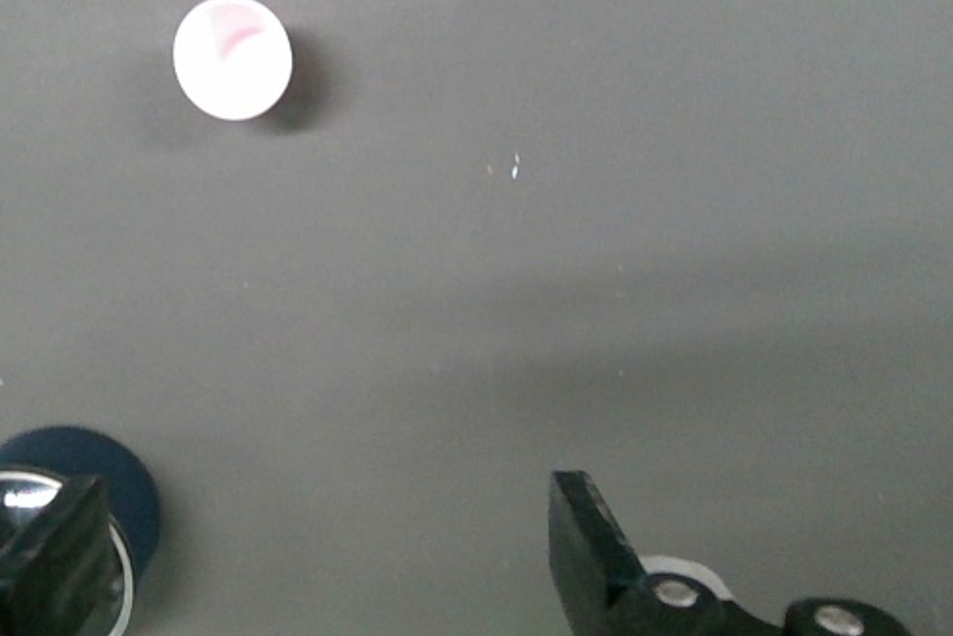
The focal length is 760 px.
In this picture, the pink cup at (x=234, y=59) is left of the gripper or right?
A: right B: left
=> B
Distance the end effector must still advance to draw even with the pink cup at (x=234, y=59)?
A: 30.2 inches B: 14.9 inches C: 21.2 inches
=> B
